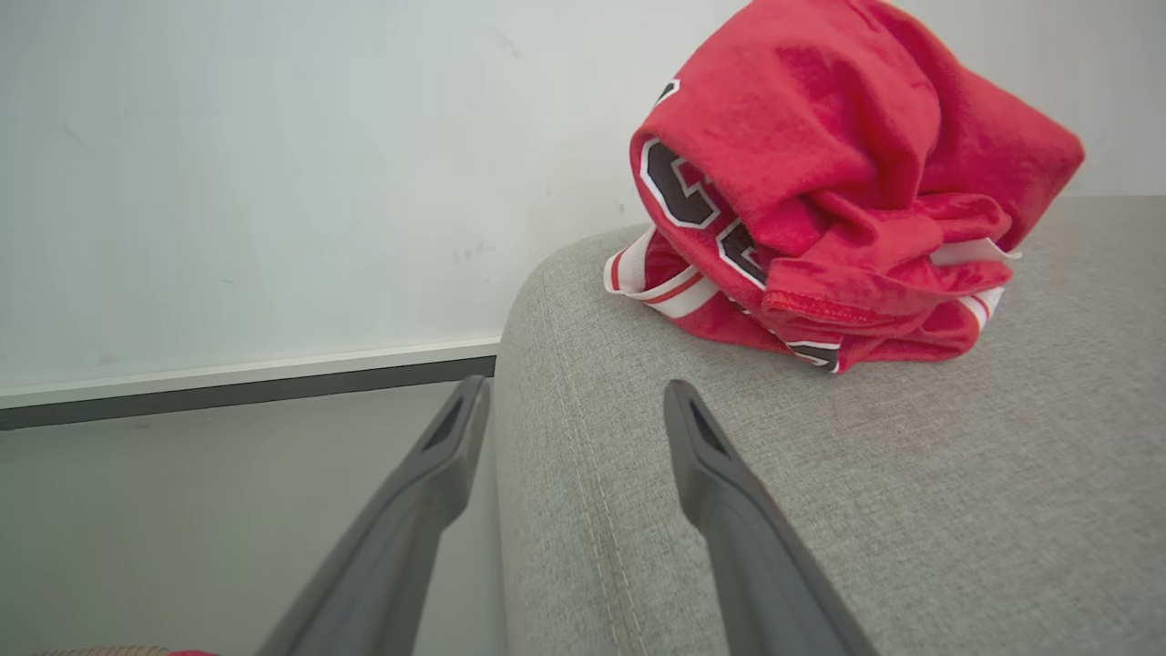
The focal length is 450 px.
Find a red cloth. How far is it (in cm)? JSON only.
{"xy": [843, 167], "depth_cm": 15.4}
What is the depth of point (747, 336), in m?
0.187
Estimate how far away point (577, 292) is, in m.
0.256
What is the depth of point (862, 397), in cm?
16.2
